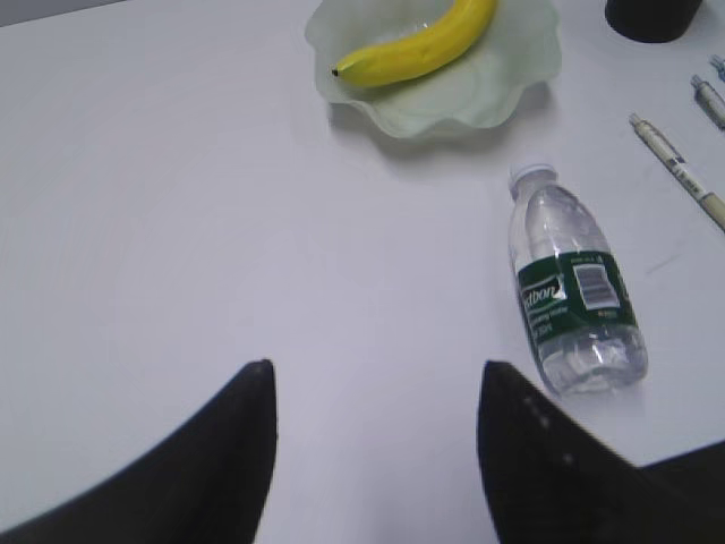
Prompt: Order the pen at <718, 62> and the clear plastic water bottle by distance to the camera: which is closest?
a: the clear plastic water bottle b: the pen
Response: a

